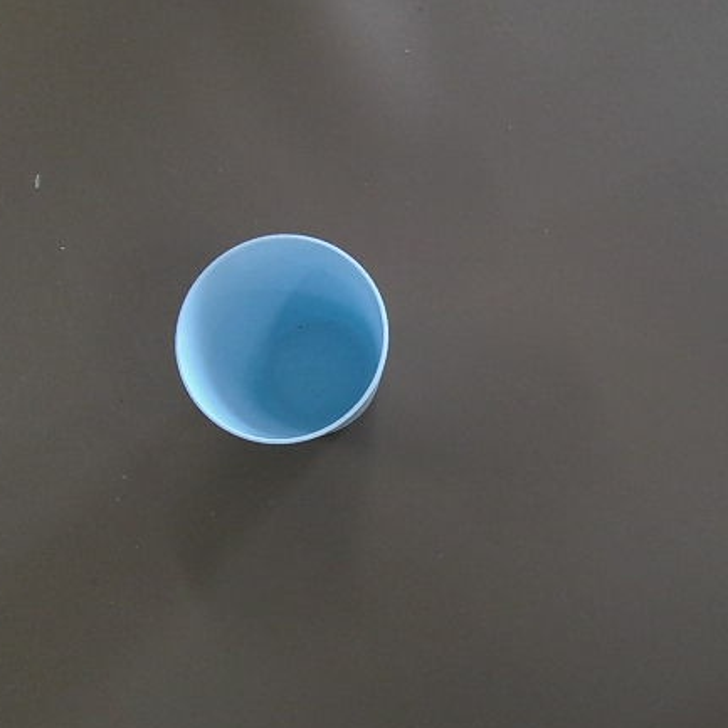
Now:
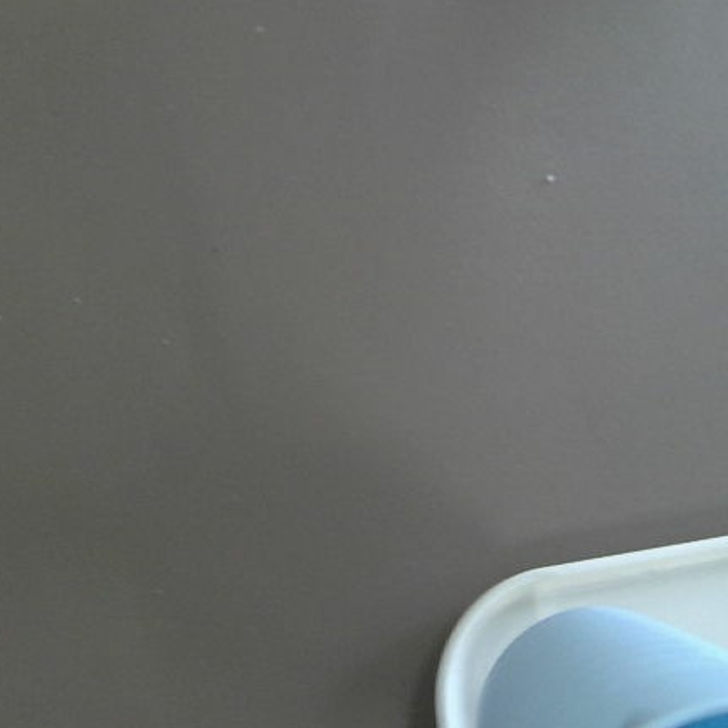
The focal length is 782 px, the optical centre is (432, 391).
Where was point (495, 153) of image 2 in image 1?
out of view
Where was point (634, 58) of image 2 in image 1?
out of view
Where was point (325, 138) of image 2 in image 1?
out of view
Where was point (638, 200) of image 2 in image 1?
out of view
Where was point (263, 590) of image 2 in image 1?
[676, 237]
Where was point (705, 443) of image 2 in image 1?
out of view
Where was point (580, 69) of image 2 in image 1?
out of view
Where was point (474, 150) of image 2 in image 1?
out of view
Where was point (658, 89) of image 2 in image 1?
out of view
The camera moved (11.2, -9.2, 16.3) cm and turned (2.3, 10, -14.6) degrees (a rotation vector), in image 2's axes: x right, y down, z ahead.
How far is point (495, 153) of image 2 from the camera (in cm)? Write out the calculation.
In image 1: out of view, so can't triangulate
Estimated depth ≈ 26.5 cm
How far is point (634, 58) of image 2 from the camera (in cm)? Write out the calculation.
In image 1: out of view, so can't triangulate
Estimated depth ≈ 28.2 cm
